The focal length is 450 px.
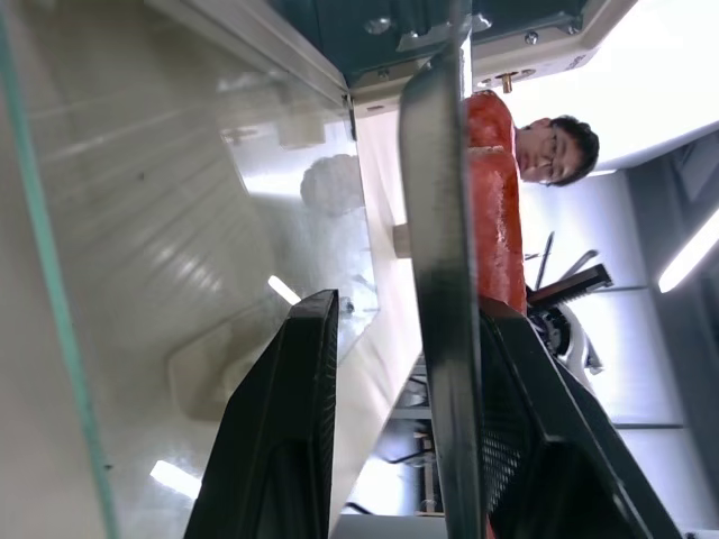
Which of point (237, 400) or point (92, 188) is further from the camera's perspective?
point (92, 188)

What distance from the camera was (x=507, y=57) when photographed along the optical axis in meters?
0.272

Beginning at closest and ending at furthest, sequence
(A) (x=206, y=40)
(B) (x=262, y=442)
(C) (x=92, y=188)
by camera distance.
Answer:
1. (B) (x=262, y=442)
2. (C) (x=92, y=188)
3. (A) (x=206, y=40)

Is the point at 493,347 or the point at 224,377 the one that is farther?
the point at 224,377

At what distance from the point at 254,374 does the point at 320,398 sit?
0.039ft

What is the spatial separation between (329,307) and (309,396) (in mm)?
21

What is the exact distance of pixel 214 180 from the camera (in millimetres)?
161

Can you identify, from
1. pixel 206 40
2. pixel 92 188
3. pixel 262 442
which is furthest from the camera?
pixel 206 40

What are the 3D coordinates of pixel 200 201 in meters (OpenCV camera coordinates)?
(-0.055, -0.024, 0.154)

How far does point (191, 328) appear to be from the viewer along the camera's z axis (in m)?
0.147

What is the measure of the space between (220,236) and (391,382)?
243mm

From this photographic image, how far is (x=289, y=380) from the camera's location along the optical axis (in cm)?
6.7

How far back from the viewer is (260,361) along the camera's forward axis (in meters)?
0.071

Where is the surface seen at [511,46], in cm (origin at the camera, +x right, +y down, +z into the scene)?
(9.2, -13.6, 26.4)

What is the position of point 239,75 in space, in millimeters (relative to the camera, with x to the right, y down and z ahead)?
(-48, -79, 178)

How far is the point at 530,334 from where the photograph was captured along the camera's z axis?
7.1cm

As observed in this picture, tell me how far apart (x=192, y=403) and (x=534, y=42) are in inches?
10.50

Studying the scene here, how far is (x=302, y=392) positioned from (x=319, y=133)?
0.653ft

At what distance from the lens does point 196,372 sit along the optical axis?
149 millimetres

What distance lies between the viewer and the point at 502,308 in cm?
7.8

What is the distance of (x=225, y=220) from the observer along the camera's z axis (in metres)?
0.166

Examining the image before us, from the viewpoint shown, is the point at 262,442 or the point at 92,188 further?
the point at 92,188
